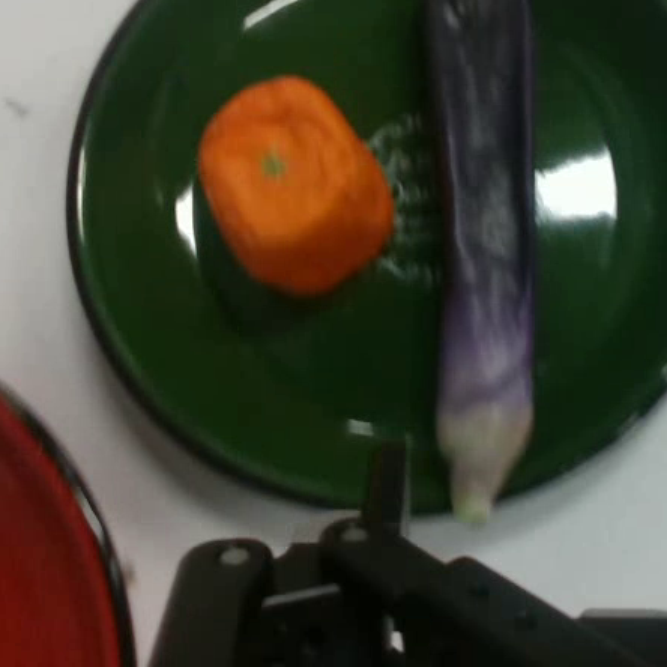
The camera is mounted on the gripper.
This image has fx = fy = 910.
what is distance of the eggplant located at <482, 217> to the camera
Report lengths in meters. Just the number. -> 0.287
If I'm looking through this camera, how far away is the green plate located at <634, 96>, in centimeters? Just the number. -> 32.7
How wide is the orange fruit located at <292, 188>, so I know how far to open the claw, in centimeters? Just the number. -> 5.4
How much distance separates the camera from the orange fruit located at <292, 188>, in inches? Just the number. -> 10.9
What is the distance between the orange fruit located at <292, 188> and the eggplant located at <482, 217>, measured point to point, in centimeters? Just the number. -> 6.0
